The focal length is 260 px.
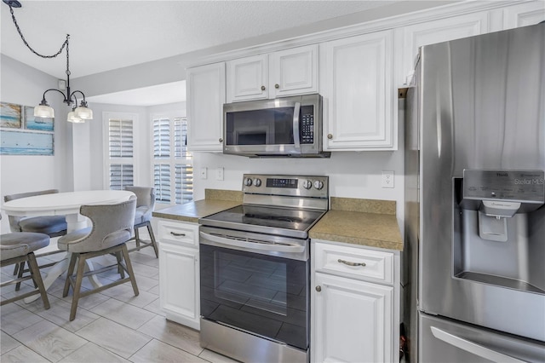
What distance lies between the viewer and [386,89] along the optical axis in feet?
5.25

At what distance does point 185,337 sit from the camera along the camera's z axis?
1923 millimetres

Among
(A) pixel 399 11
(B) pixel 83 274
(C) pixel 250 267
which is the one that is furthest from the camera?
(B) pixel 83 274

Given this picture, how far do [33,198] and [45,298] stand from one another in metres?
1.14

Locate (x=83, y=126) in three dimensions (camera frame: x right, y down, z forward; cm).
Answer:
(-288, -83, 398)

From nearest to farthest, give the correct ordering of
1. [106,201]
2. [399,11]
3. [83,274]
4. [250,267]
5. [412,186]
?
1. [412,186]
2. [250,267]
3. [399,11]
4. [83,274]
5. [106,201]

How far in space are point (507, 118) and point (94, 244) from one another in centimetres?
274

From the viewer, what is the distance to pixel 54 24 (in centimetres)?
255

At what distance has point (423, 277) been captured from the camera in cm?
110

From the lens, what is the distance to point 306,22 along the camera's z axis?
7.22 feet

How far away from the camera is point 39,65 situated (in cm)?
352

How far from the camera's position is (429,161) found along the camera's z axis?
1061 millimetres

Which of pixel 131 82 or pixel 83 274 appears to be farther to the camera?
pixel 131 82

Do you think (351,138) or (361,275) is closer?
(361,275)

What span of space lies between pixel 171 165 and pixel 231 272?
2.85 meters

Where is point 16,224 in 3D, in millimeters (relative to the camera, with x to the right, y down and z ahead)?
(-2692, 452, 2756)

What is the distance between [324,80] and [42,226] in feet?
10.6

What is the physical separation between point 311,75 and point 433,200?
1.16 m

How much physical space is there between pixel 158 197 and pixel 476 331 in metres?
4.14

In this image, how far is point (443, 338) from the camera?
1060 mm

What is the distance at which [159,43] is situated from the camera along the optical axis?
8.89 feet

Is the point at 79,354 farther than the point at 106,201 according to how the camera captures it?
No

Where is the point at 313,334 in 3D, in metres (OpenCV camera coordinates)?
(0.24, 0.87, 1.50)
